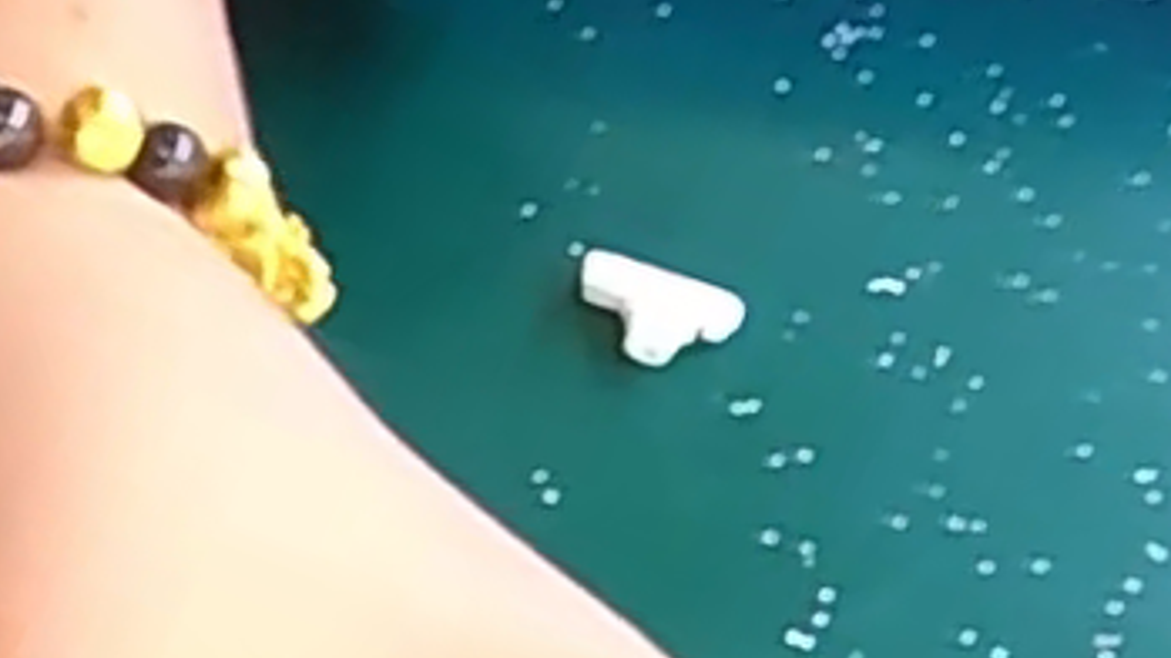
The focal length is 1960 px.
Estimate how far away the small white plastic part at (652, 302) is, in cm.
27.6
